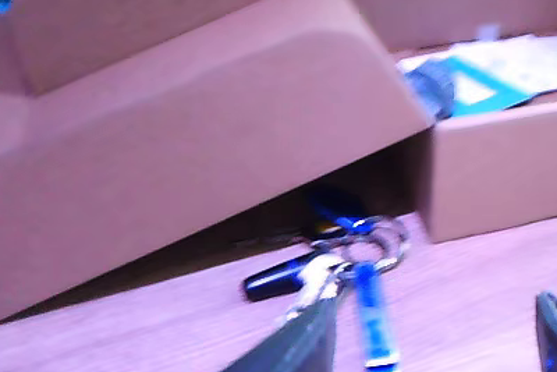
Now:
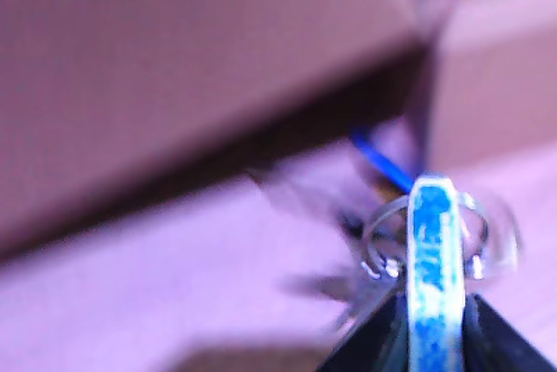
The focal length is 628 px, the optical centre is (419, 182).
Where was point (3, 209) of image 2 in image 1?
[168, 233]
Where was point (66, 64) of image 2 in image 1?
[228, 136]
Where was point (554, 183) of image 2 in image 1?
[524, 247]
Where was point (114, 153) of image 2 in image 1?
[240, 199]
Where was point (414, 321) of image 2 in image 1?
moved
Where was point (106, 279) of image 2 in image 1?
[216, 297]
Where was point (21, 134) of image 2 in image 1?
[194, 179]
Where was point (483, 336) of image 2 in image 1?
on the gripper
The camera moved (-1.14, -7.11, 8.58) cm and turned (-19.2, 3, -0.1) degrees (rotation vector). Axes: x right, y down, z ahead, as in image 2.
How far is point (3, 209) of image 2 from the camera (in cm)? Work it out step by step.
Match in image 1: (168, 233)
Lens distortion: small
With the camera's turn undone = (168, 233) rotated by (19.2, -3, 0.1) degrees = (121, 17)
Parallax in y = 17 - 209 = -192 px
Pixels from centre = 17 - 182 = -165 px
Depth = (focal length * move down - pixels from centre * move ahead) / parallax = (628 * (-7.11) - (-165) * 8.58) / (-192) = (-4465.08 - (-1415.7)) / (-192) = -3049.38 / (-192) = 15.9 cm
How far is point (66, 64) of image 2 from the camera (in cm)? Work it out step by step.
Match in image 1: (228, 136)
Lens distortion: small
With the camera's turn undone = (228, 136) rotated by (19.2, -3, 0.1) degrees = (173, -93)
Parallax in y = -93 - 64 = -157 px
Pixels from centre = -93 - 182 = -275 px
Depth = (focal length * move down - pixels from centre * move ahead) / parallax = (628 * (-7.11) - (-275) * 8.58) / (-157) = (-4465.08 - (-2359.5)) / (-157) = -2105.58 / (-157) = 13.4 cm
